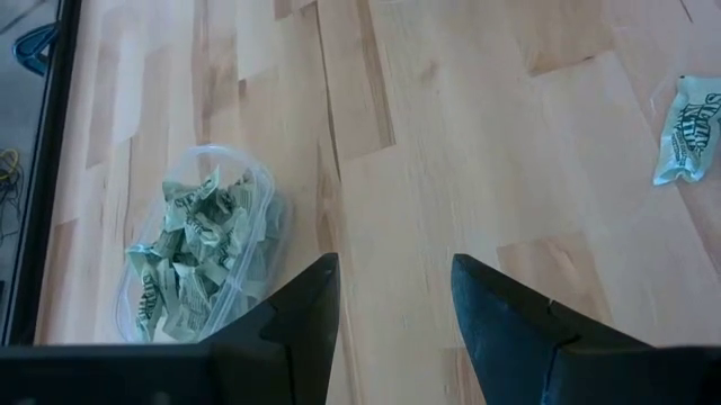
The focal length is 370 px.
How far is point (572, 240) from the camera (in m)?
0.183
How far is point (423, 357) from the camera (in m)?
0.201
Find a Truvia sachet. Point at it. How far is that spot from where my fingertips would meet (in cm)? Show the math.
Where the fingertips would meet: pixel (397, 269), depth ~ 11.0 cm
Truvia sachet: pixel (692, 128), depth ~ 16.7 cm
Ahead = object depth - fingertip depth = 16.7 - 11.0 = 5.7 cm
Right of the fingertips ~ 14.1 cm
Down from the fingertips ~ -5.5 cm
Distance = sqrt(ahead**2 + right**2 + down**2) = sqrt(5.7**2 + 14.1**2 + (-5.5)**2) = 16.2 cm
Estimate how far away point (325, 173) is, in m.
0.258
